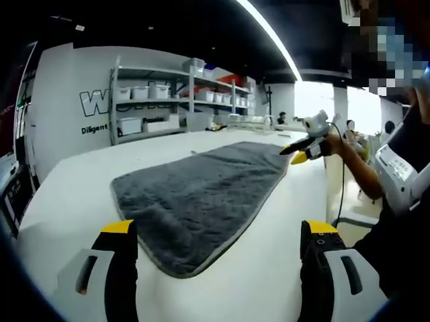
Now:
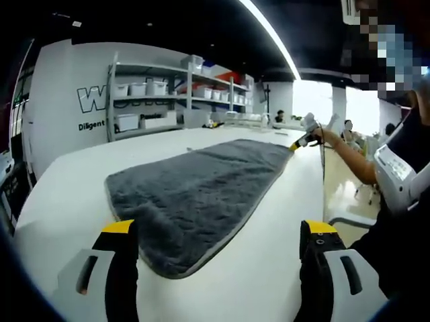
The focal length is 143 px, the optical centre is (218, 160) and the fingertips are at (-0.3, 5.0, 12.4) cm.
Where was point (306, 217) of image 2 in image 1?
[307, 217]
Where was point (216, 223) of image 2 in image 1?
[222, 223]
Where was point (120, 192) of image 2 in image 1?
[127, 195]
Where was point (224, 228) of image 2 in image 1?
[230, 228]
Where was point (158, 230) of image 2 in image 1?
[166, 231]
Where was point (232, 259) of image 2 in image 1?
[238, 258]
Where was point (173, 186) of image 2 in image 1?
[180, 189]
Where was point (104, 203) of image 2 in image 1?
[110, 205]
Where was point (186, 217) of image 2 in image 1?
[193, 218]
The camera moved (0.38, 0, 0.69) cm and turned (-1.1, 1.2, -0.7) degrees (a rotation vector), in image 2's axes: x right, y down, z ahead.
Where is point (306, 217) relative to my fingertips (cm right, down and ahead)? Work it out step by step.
Same point in image 1: (307, 217)
Lens distortion: too large to triangulate
Estimated depth ≈ 18.6 cm
Right of the camera ≈ 14.4 cm
Down from the camera ≈ 9.4 cm
Offset = (right, down, depth) - fingertips = (14.4, 9.4, 18.6) - (-0.3, 5.0, 12.4) = (14.7, 4.4, 6.2) cm
Would closing now pinch that exact spot? no
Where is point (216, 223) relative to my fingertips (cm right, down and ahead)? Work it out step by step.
Same point in image 1: (222, 223)
Lens distortion: small
Without the rotation = (222, 223) rotated by (1.1, -1.2, 0.7) degrees = (218, 220)
Shift in y = 220 - 223 = -3 px, too small to triangulate
Estimated depth ≈ 18.5 cm
Right of the camera ≈ -0.3 cm
Down from the camera ≈ 8.7 cm
Offset = (right, down, depth) - fingertips = (-0.3, 8.7, 18.5) - (-0.3, 5.0, 12.4) = (0.0, 3.7, 6.1) cm
Would closing now pinch that exact spot? no
